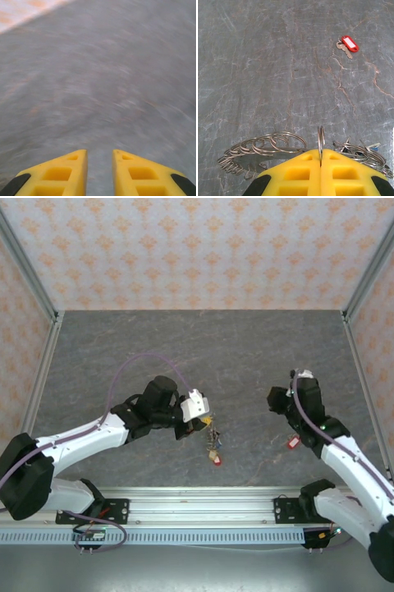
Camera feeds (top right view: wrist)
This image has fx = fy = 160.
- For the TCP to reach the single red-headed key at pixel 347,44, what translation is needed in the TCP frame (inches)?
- The move is 2.2 in right, 1.1 in up and 11.2 in forward.
